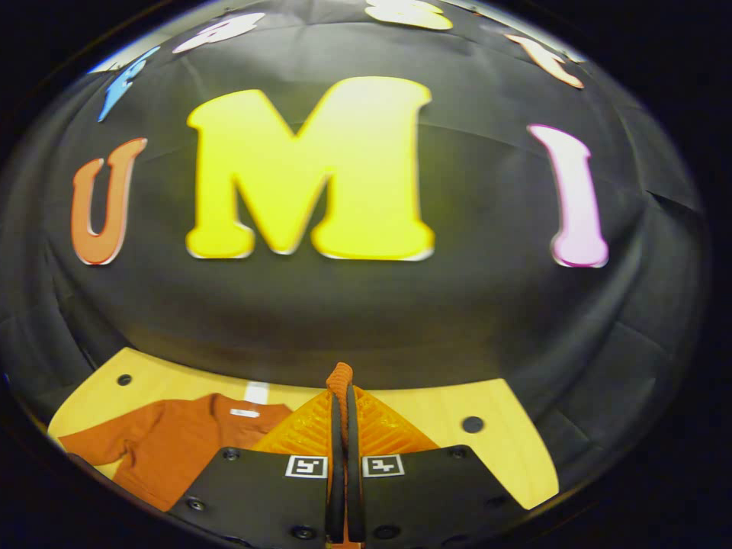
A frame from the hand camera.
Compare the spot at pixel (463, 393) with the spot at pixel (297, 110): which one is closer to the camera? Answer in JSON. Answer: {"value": "spot at pixel (297, 110)"}
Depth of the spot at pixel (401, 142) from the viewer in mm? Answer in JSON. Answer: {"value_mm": 274}
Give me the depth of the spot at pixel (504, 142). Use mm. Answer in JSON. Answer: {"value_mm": 284}
